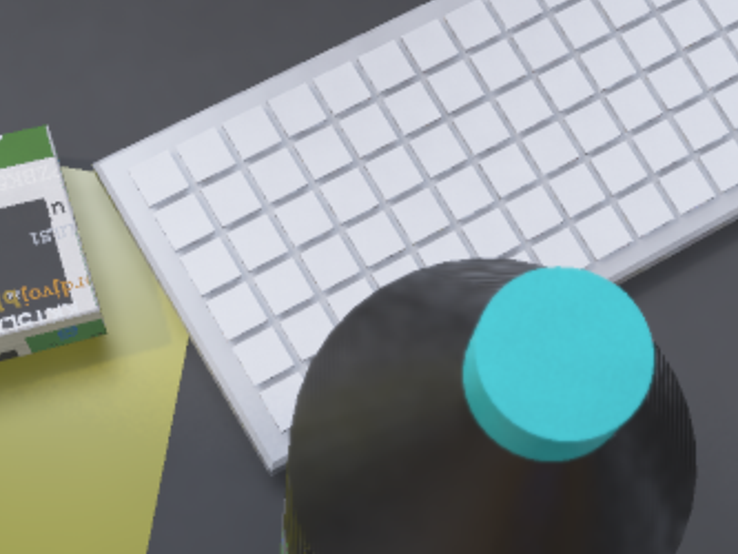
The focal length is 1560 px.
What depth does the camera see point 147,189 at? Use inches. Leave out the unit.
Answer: 22.6
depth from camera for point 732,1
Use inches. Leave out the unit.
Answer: 24.2
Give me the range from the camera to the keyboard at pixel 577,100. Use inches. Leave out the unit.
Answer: 23.5
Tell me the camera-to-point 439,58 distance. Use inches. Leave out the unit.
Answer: 23.6
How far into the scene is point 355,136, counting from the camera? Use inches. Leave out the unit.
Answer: 23.1
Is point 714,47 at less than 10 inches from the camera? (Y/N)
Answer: N
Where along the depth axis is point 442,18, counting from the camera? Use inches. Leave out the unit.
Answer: 23.9
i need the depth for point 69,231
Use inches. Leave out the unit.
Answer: 21.8
